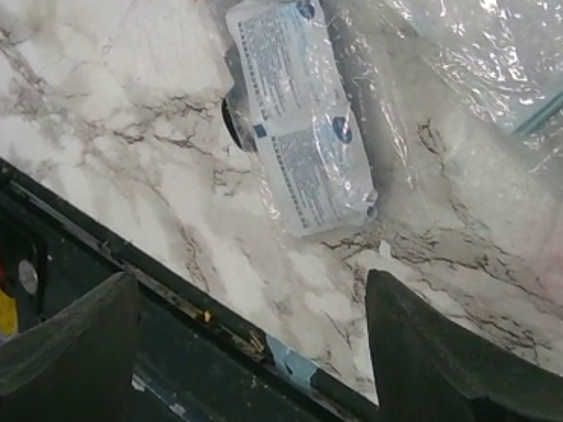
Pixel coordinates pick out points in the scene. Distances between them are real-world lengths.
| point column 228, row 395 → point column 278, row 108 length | 17.8 centimeters. |
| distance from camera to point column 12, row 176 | 48.0 centimeters. |
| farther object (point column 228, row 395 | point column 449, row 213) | Point column 228, row 395. |
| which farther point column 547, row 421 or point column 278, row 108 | Point column 278, row 108. |
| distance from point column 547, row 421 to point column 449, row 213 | 18.0 centimeters. |
